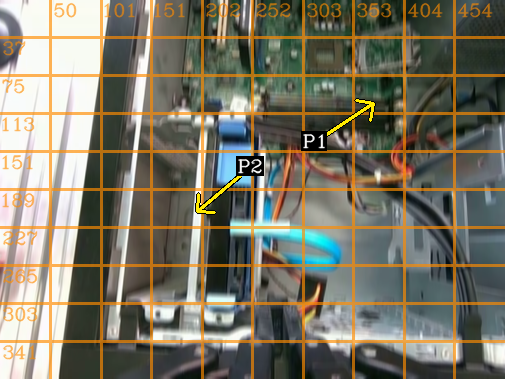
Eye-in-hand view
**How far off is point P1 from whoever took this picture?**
34.9 cm.

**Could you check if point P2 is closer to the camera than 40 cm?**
Yes.

